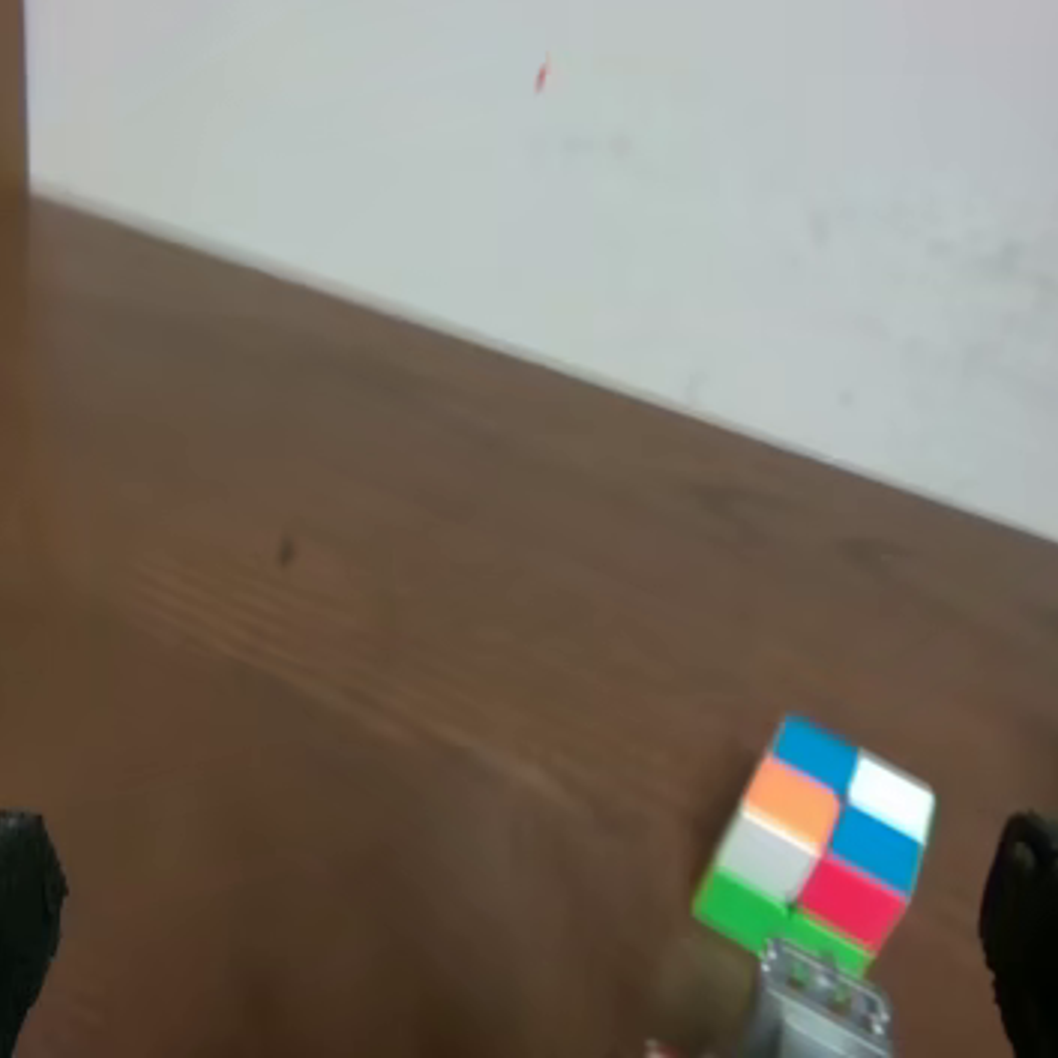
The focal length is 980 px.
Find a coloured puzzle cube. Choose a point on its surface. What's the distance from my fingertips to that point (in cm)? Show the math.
Where the fingertips would meet: at (494, 866), depth ~ 9.5 cm
Coloured puzzle cube: at (819, 852), depth ~ 27.0 cm
Forward = object depth - fingertip depth = 27.0 - 9.5 = 17.5 cm
Right of the fingertips ~ 8.9 cm
Down from the fingertips ~ 5.8 cm
Total distance = sqrt(forward**2 + right**2 + down**2) = sqrt(17.5**2 + 8.9**2 + 5.8**2) = 20.5 cm
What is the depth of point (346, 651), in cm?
36.7
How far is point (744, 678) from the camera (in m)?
0.408
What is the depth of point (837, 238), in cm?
54.1
